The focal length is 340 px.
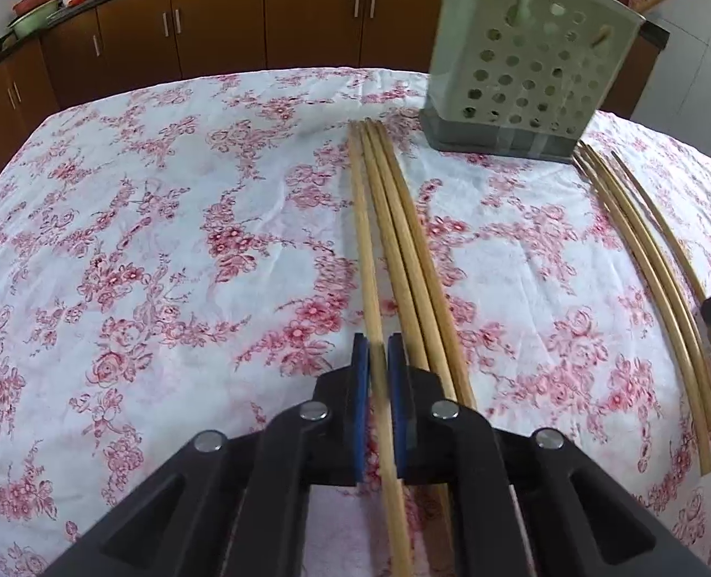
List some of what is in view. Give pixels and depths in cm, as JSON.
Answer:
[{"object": "perforated holder", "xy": [522, 68], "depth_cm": 16.2}, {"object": "floral table", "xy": [102, 234], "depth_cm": 16.0}]

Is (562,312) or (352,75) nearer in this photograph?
(562,312)

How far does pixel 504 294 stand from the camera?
0.504 ft

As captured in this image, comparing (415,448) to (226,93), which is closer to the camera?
(415,448)

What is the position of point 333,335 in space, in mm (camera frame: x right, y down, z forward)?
(-9, 20, 139)

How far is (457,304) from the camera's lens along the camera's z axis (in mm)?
150

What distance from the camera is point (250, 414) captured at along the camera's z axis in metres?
0.118

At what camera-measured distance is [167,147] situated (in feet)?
0.682

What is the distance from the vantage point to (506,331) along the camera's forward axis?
143mm

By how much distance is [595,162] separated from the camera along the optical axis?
0.232 m

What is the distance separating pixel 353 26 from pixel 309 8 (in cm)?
19.4

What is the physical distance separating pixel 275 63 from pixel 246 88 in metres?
1.156

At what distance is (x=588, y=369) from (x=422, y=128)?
0.201 metres

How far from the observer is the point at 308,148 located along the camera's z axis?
21.0 centimetres

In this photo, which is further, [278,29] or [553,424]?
[278,29]

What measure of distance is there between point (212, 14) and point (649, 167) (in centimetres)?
143.3

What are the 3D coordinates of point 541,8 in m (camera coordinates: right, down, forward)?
(0.105, -0.159, 0.121)

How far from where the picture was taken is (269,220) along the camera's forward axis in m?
0.172
